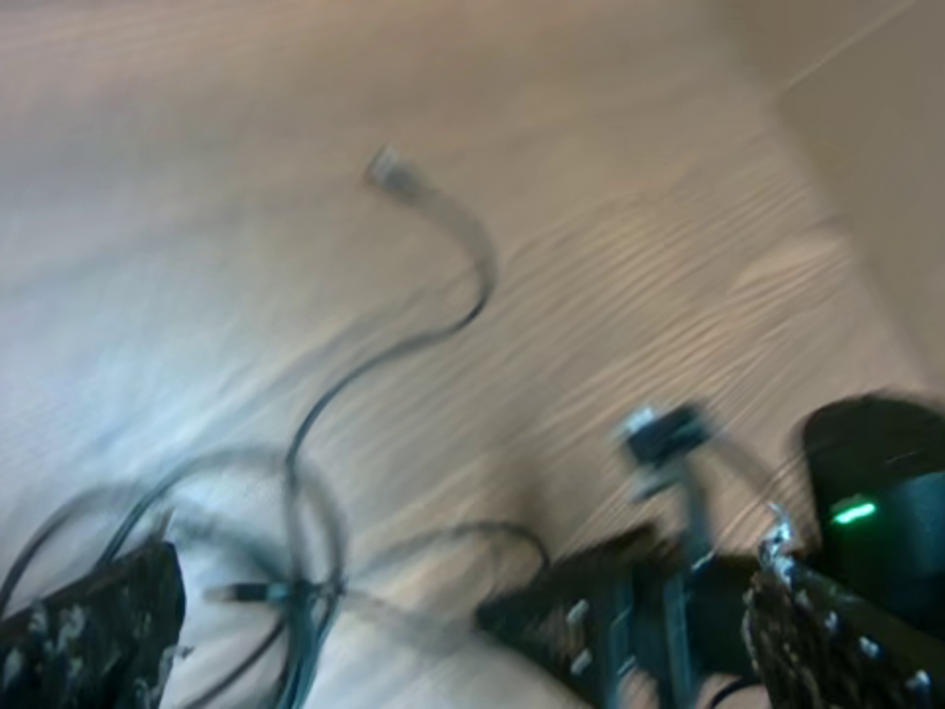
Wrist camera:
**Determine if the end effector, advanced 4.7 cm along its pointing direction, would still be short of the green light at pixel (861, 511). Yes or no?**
Yes

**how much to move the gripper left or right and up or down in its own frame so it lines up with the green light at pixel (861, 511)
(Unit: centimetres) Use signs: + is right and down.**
+13.3, +7.2

